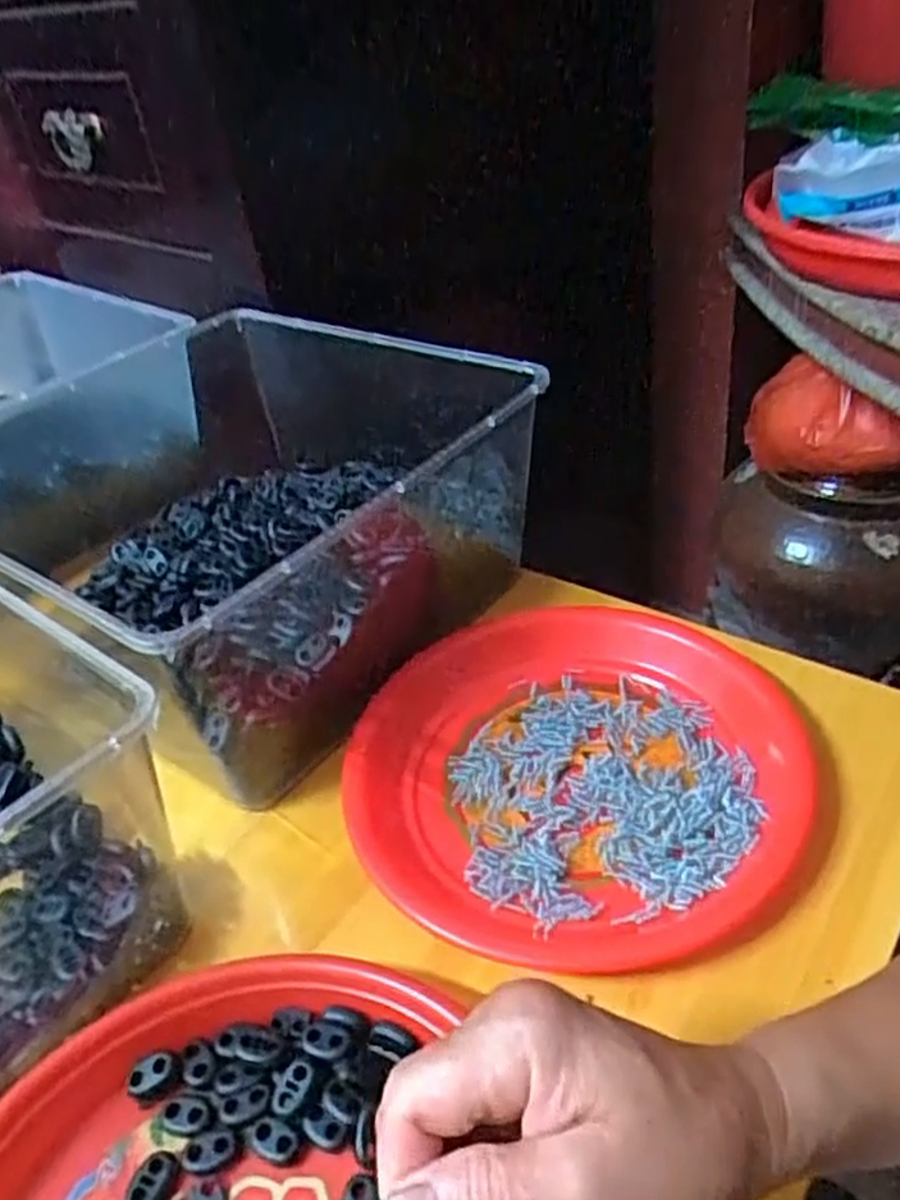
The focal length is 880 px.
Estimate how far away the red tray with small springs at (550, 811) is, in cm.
46.2
